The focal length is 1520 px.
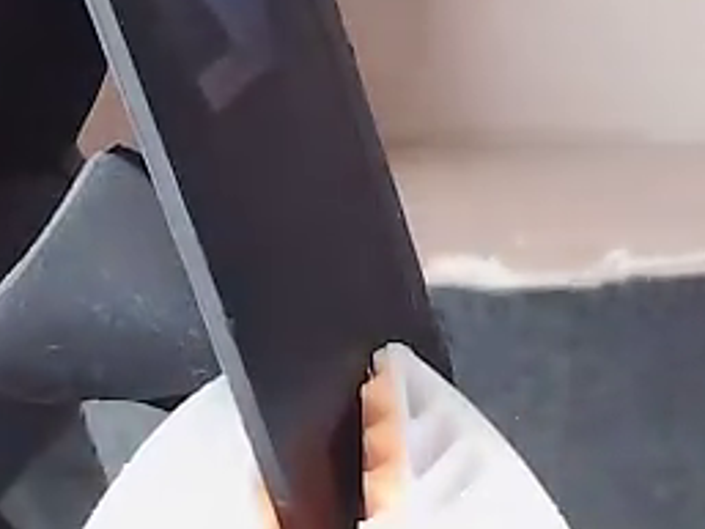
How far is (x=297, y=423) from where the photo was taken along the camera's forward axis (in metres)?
0.134

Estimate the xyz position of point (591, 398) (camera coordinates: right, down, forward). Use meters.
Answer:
(0.051, 0.029, 0.322)

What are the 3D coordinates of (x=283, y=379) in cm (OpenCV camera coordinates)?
(-0.6, 1.0, 13.3)

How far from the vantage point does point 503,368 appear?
1.083ft

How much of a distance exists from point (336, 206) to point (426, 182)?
5.36 inches

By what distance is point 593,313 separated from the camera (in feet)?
1.042

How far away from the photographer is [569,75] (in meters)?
0.305

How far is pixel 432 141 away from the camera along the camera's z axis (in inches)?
12.71

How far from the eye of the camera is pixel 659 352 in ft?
1.025

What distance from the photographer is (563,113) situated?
0.307 metres

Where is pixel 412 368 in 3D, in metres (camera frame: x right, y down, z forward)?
(0.006, 0.010, 0.147)

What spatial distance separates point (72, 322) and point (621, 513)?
0.206 metres

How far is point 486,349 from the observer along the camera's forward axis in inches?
13.02

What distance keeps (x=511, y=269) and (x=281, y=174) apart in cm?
8.2

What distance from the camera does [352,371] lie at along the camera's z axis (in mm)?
146
